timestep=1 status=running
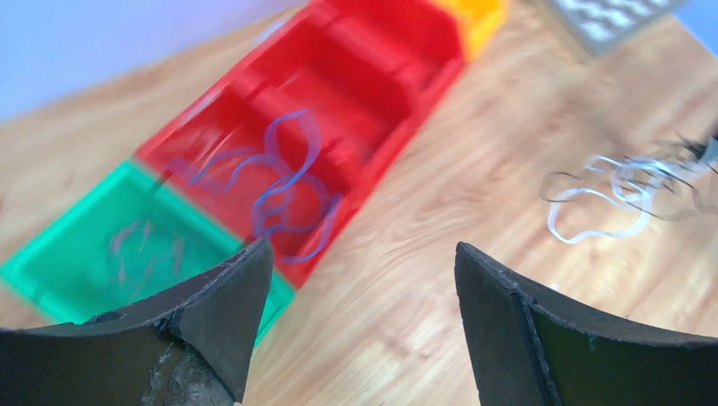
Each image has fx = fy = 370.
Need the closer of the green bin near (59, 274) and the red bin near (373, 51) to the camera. the green bin
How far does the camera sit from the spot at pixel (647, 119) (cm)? around 56.2 cm
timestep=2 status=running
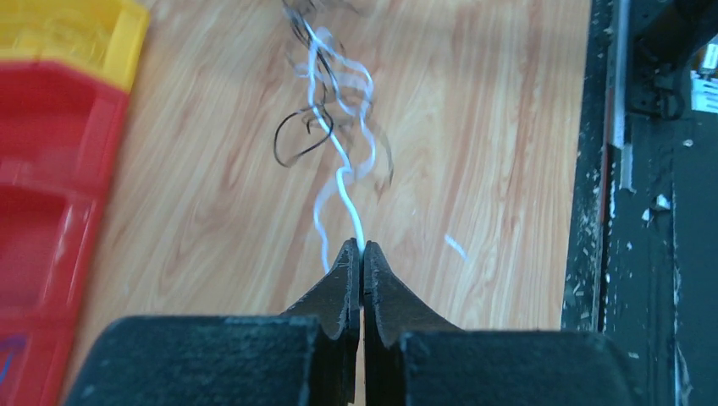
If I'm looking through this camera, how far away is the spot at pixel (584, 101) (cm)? around 43.7 cm
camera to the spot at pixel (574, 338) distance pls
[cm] around 3.3 cm
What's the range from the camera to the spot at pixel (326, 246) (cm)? around 36.9 cm
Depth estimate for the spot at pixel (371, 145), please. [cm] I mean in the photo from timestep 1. around 44.3 cm
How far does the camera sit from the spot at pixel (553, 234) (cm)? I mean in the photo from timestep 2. around 37.6 cm
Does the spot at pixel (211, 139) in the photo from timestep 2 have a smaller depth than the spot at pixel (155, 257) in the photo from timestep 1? no
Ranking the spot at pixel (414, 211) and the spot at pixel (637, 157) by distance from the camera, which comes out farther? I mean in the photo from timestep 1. the spot at pixel (637, 157)
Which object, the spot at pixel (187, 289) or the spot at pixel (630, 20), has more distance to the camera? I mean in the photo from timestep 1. the spot at pixel (630, 20)
